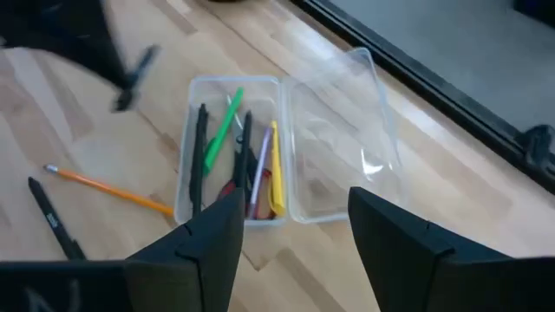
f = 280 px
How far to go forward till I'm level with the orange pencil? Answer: Around 225 mm.
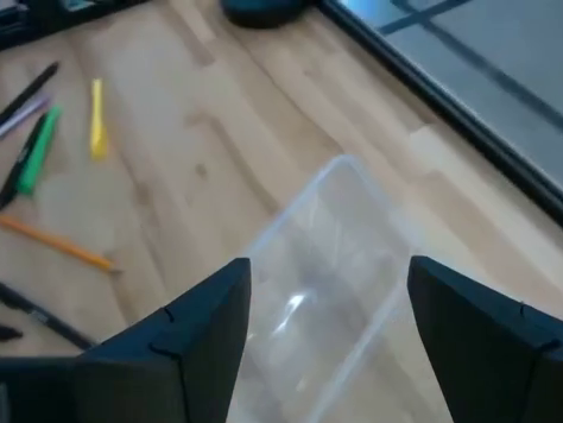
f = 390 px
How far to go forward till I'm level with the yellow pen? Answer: Around 358 mm.
